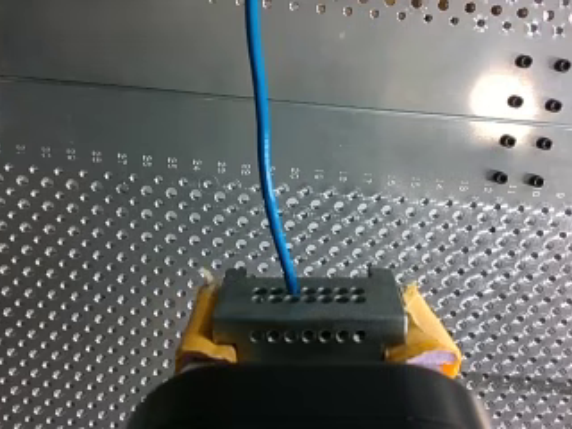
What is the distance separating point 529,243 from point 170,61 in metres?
0.330

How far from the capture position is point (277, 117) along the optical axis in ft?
1.405

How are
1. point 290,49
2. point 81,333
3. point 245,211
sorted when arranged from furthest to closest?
point 81,333
point 245,211
point 290,49

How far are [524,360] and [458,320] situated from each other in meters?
0.075

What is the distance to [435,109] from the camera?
424 mm

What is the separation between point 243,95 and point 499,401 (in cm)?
36.3

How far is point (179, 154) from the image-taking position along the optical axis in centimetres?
43.9

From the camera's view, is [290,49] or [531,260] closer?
[290,49]

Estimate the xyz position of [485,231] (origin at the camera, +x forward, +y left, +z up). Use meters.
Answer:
(0.451, -0.168, -0.014)

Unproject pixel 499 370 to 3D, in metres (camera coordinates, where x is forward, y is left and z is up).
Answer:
(0.489, -0.197, -0.144)

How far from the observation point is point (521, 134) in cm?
42.8

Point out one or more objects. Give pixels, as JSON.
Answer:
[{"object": "blue cable", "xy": [263, 134]}]

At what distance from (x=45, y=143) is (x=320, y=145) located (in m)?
0.220

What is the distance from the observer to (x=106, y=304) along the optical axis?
476mm

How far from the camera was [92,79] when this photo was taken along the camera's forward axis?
424 mm

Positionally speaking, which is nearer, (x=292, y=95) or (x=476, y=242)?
(x=292, y=95)

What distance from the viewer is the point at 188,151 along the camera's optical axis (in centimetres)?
43.8

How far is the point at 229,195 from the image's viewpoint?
1.467ft
